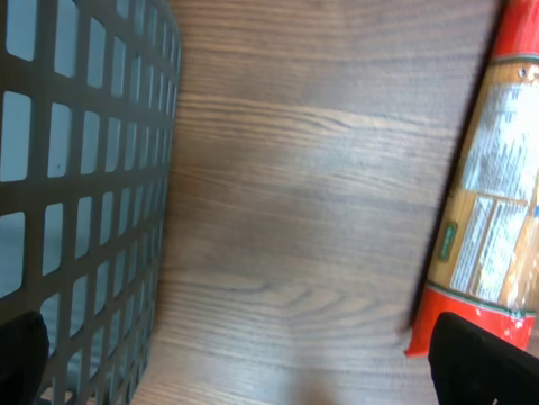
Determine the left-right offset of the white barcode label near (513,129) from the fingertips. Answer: right by 20.6 centimetres
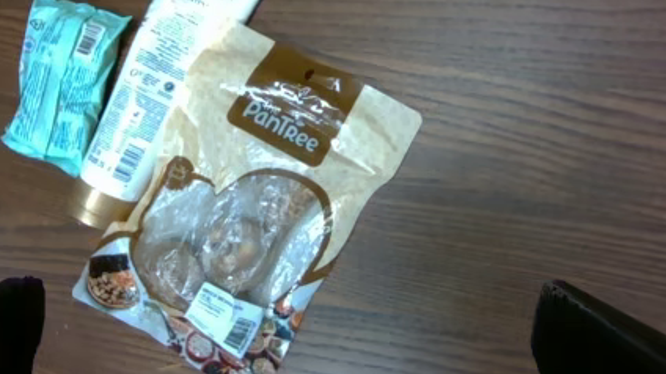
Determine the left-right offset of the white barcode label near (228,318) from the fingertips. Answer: left by 3.8 centimetres
